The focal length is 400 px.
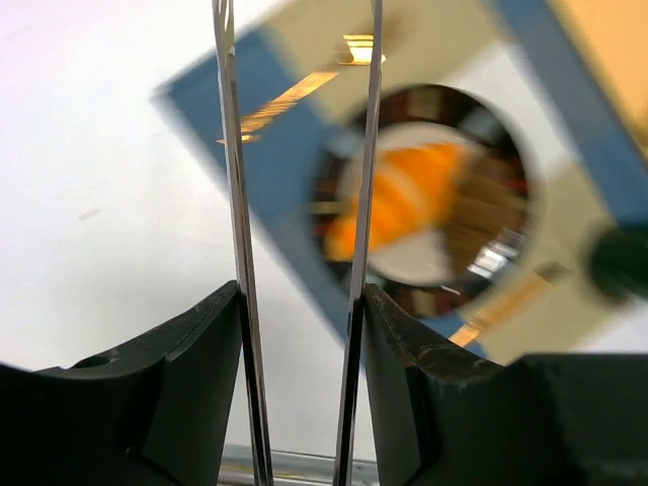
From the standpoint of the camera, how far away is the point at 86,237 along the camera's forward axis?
0.370 metres

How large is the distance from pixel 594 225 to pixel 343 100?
302 millimetres

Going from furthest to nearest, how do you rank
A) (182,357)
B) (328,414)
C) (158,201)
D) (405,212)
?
1. (328,414)
2. (158,201)
3. (405,212)
4. (182,357)

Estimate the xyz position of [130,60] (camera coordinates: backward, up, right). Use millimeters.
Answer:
(-361, 171, -171)

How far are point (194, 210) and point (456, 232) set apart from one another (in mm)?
251

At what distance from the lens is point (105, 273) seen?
375 mm

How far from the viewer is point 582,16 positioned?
1.324ft

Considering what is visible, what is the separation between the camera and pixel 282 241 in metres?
0.390

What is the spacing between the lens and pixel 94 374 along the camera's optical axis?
63 millimetres

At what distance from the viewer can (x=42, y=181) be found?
14.22 inches

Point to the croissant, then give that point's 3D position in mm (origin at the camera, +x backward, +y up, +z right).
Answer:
[400,197], at (-348, 43, 74)

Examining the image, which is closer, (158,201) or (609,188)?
(158,201)

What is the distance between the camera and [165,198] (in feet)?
1.232

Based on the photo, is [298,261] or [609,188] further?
[609,188]

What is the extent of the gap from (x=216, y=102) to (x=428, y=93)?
200mm

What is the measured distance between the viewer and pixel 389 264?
0.394 meters

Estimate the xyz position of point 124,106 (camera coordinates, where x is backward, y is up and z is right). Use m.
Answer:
(-0.364, 0.129, -0.177)

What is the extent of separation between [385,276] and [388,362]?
306mm
